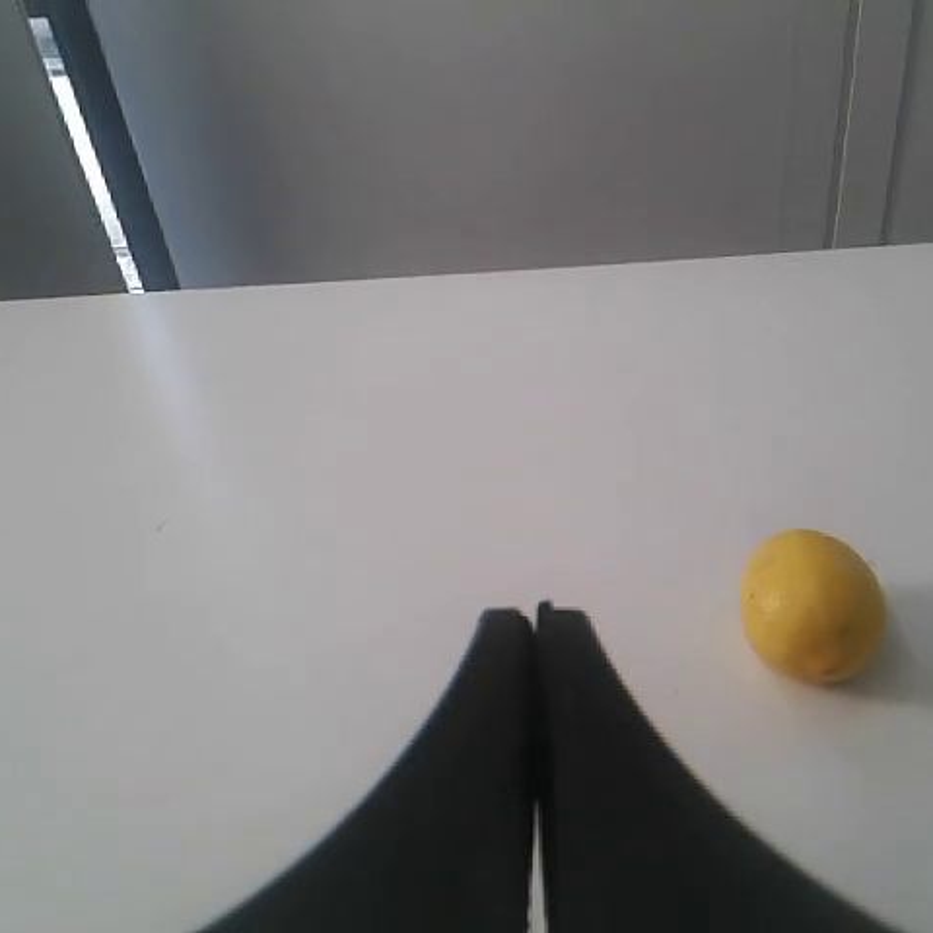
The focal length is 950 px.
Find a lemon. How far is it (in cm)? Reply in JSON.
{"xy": [815, 603], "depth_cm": 36.6}
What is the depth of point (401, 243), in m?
1.021
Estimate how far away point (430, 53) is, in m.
0.909
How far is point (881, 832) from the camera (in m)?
0.338
